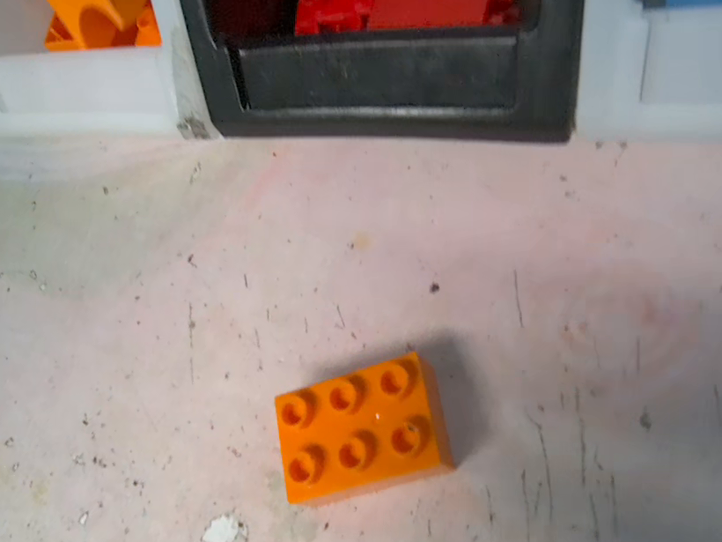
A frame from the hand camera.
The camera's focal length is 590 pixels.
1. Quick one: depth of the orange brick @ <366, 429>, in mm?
The orange brick @ <366, 429> has a depth from the camera of 173 mm.
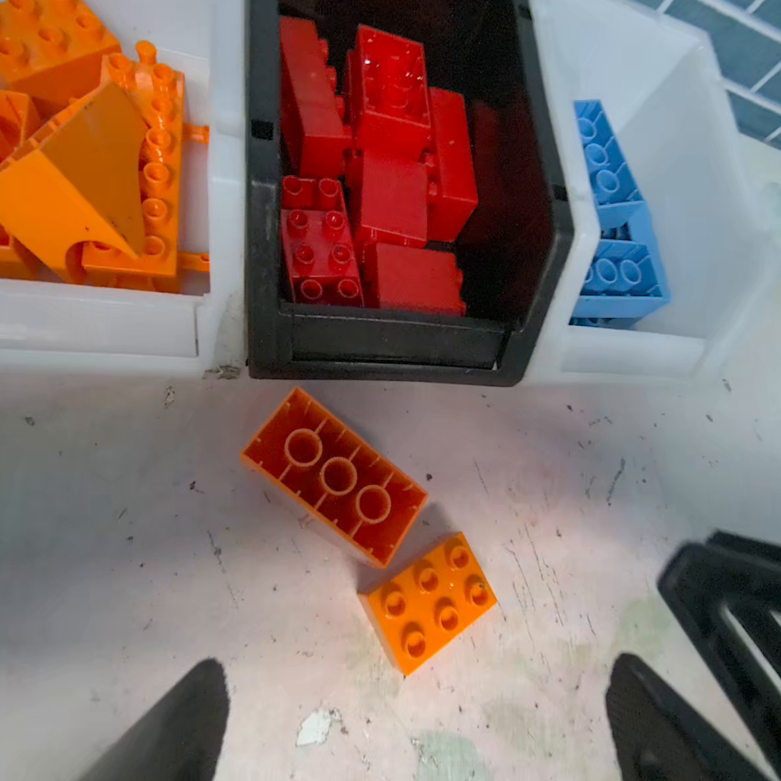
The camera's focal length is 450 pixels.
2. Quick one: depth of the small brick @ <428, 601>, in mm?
The small brick @ <428, 601> has a depth from the camera of 179 mm.
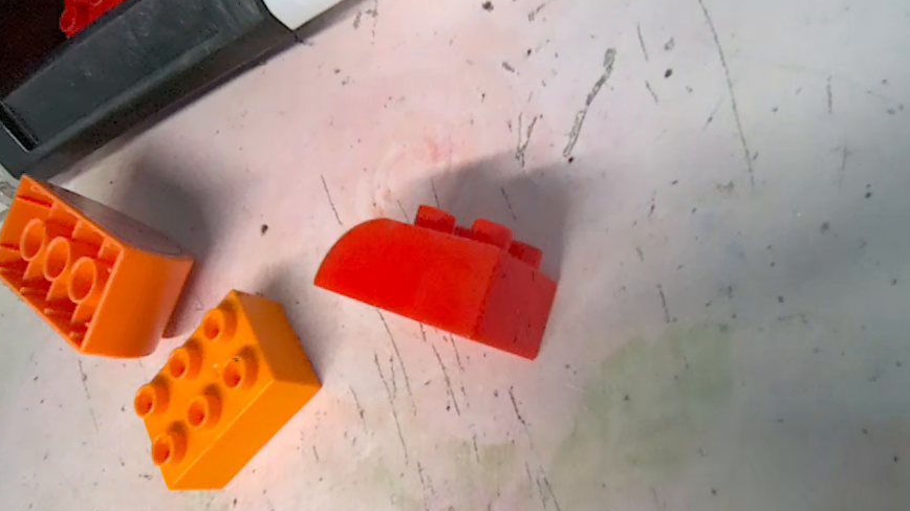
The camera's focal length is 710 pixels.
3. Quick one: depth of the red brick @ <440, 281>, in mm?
The red brick @ <440, 281> has a depth from the camera of 156 mm.
